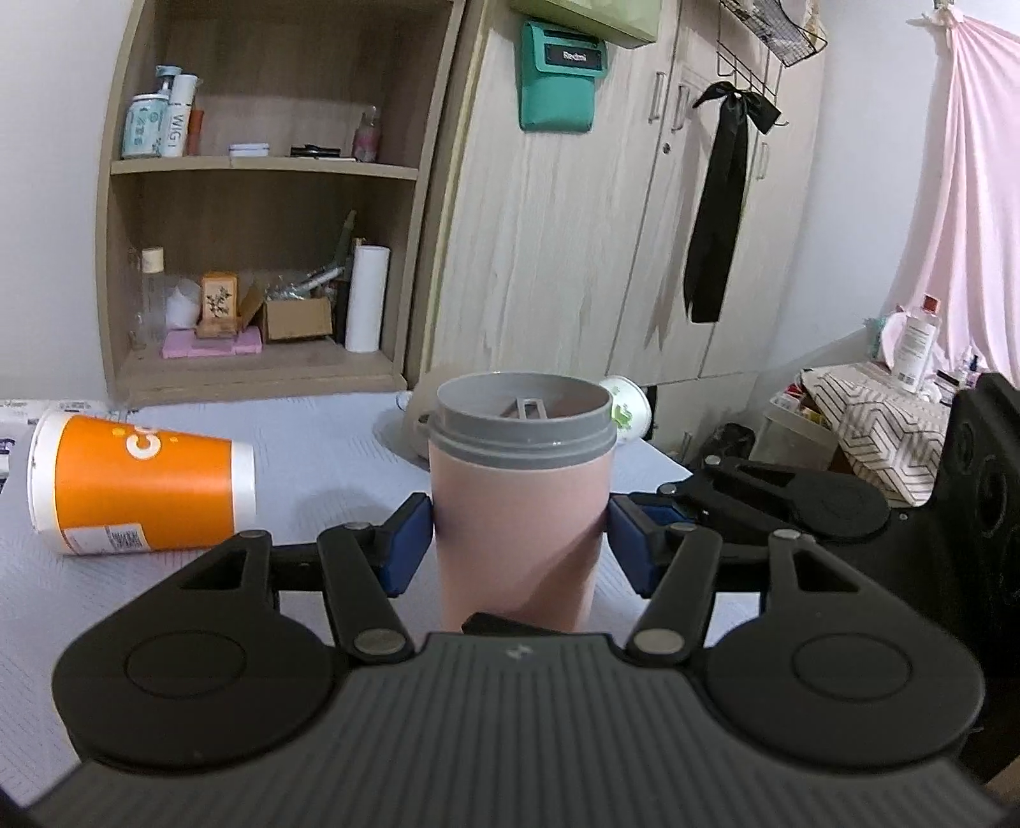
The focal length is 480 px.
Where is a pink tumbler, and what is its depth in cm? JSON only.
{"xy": [518, 446], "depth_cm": 11.8}
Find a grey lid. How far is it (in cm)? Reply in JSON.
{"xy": [497, 421], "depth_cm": 11.7}
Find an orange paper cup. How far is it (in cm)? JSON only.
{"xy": [185, 507], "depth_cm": 19.8}
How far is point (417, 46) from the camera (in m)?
0.638
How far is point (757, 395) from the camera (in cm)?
140.8
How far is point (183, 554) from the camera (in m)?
0.213
